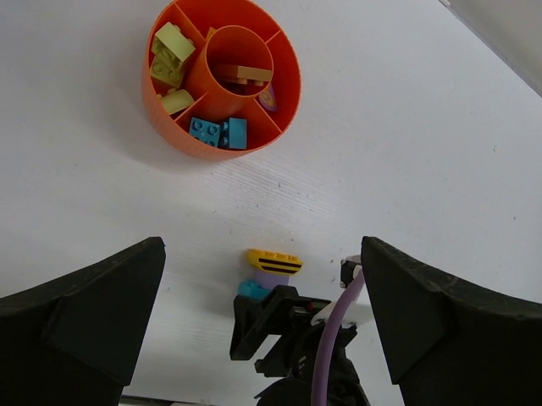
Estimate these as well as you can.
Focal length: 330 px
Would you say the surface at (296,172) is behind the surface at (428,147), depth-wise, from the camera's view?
no

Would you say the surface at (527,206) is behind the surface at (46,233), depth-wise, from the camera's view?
yes

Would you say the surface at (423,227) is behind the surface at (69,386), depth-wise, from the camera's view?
yes

